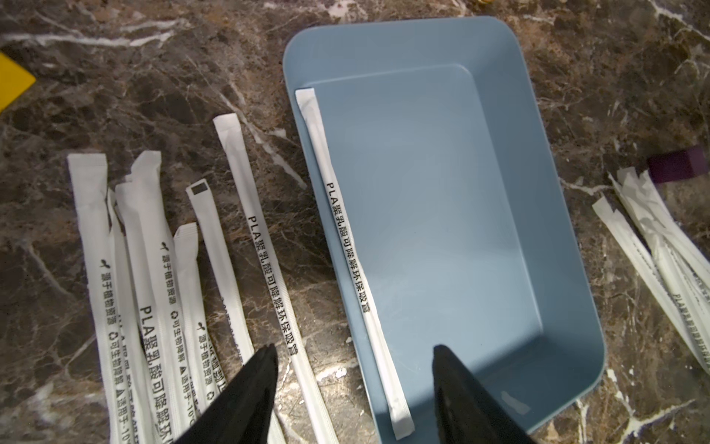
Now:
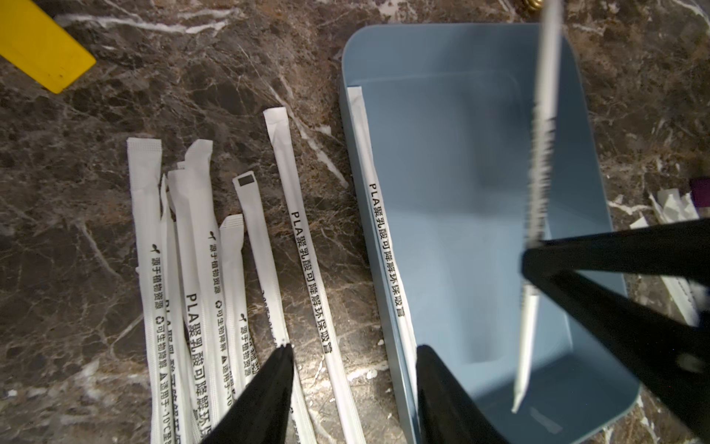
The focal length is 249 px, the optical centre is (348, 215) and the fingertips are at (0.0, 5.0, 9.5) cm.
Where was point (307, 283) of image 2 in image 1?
[269, 286]
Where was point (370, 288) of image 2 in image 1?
[335, 287]
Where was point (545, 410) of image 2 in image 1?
[515, 393]
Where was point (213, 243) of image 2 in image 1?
[166, 254]
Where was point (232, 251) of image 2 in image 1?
[187, 261]
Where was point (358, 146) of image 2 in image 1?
[311, 147]
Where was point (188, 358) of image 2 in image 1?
[145, 372]
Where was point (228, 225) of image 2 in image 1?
[182, 234]
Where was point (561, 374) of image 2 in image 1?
[531, 356]
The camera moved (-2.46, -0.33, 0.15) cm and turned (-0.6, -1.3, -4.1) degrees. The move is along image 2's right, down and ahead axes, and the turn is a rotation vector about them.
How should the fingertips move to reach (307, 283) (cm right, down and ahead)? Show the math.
In image 1: (269, 286)
Lens distortion: small
Corrected for the turn = (269, 286) rotated by (0.6, 1.3, 4.1) degrees = (271, 277)
Parallax in x = 271 - 307 = -36 px
Pixels from centre = 271 - 348 = -77 px
Depth = (focal length * move right - pixels from centre * move ahead) / parallax = (249 * (-2.46) - (-77) * 0.15) / (-36) = (-612.54 - (-11.55)) / (-36) = -600.99 / (-36) = 16.7 cm
Right of the camera: about -2.7 cm
Down from the camera: about 4.3 cm
From the fingertips = (right, down, depth) - fingertips = (-2.7, 4.3, 16.7) - (0.0, 5.0, 9.5) = (-2.7, -0.7, 7.2) cm
Between the fingers? no
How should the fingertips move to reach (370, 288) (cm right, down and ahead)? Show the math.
In image 1: (335, 287)
Lens distortion: small
Corrected for the turn = (335, 287) rotated by (0.6, 1.3, 4.1) degrees = (336, 283)
Parallax in x = 336 - 370 = -34 px
Pixels from centre = 336 - 348 = -12 px
Depth = (focal length * move right - pixels from centre * move ahead) / parallax = (249 * (-2.46) - (-12) * 0.15) / (-34) = (-612.54 - (-1.8)) / (-34) = -610.74 / (-34) = 18.0 cm
Right of the camera: about 1.6 cm
Down from the camera: about 5.0 cm
From the fingertips = (right, down, depth) - fingertips = (1.6, 5.0, 18.0) - (0.0, 5.0, 9.5) = (1.6, 0.0, 8.5) cm
Between the fingers? no
